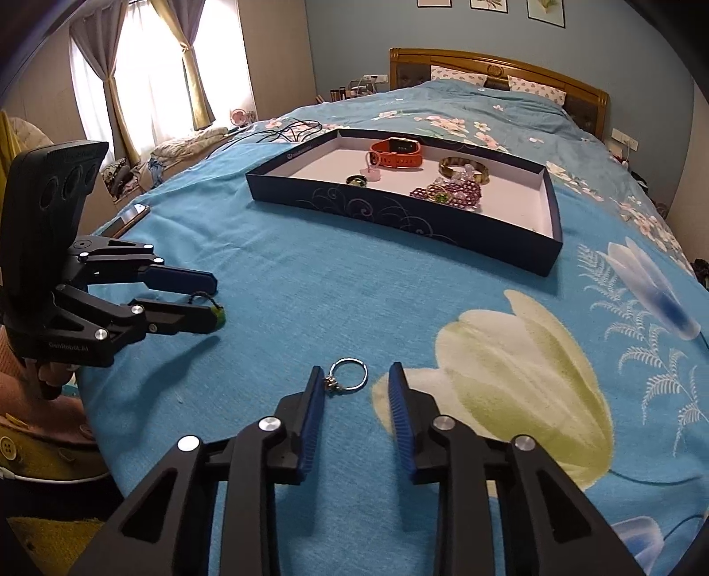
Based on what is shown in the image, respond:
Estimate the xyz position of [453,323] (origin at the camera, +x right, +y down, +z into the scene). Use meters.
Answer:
(0.055, 0.009, 0.147)

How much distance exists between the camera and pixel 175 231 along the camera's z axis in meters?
0.25

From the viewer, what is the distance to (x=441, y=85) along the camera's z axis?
4.441 ft

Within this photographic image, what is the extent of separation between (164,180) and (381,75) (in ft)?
6.81

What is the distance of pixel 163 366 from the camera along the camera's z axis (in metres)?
0.14

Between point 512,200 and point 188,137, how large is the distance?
8.043 ft

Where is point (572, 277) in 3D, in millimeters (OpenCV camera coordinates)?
(169, -23, 162)

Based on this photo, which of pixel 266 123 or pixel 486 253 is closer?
pixel 486 253

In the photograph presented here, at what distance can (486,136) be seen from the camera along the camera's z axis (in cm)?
63.8

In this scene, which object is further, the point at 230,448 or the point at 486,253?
the point at 486,253

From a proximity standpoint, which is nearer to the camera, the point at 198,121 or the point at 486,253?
the point at 486,253

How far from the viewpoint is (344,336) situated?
148 millimetres

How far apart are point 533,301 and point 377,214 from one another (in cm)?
13.4

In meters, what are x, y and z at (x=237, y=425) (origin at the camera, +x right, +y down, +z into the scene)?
(-0.059, 0.059, 0.117)

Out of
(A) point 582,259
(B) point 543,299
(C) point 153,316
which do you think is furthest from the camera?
(A) point 582,259

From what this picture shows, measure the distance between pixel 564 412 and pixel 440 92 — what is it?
1.91 metres

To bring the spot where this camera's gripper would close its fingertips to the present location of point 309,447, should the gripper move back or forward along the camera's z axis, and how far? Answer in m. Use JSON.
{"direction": "back", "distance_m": 0.050}

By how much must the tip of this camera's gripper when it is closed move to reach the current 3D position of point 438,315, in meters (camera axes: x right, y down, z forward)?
(0.046, -0.031, 0.023)

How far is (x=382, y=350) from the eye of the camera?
5.52 inches

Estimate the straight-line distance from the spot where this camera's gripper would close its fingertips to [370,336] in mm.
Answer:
28

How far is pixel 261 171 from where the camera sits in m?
0.26

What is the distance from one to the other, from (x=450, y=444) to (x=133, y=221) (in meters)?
0.46

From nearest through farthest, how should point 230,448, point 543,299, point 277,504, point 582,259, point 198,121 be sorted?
point 230,448 → point 277,504 → point 543,299 → point 582,259 → point 198,121

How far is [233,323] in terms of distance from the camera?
160 millimetres

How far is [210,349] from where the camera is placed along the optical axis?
14.8 cm

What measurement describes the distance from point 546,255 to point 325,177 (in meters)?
0.24

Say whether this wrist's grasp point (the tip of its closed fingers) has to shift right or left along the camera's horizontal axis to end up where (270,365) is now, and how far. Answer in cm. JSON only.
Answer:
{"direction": "left", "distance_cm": 4.7}
